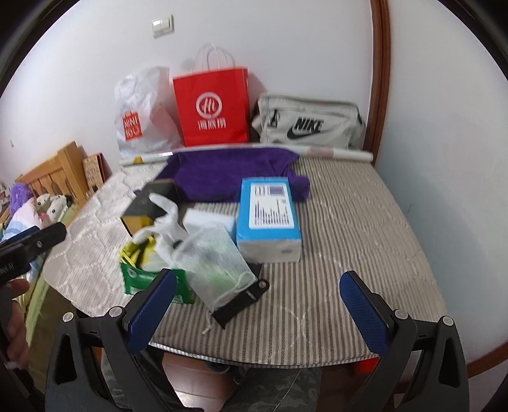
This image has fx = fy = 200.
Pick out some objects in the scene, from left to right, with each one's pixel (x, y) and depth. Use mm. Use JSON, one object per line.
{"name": "black cardboard box", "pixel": [142, 212], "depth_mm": 301}
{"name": "white plastic bag", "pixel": [144, 124], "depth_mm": 509}
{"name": "small white box", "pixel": [194, 220], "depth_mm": 290}
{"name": "red paper shopping bag", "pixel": [213, 106], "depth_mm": 539}
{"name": "purple cloth", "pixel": [215, 176], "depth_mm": 493}
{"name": "white mesh drawstring bag", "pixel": [215, 269], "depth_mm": 254}
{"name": "black plastic part", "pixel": [251, 294], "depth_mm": 259}
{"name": "blue and white box", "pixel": [268, 231], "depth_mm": 269}
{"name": "gray Nike bag", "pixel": [281, 119], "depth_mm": 550}
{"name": "long white tube", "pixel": [308, 151], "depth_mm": 550}

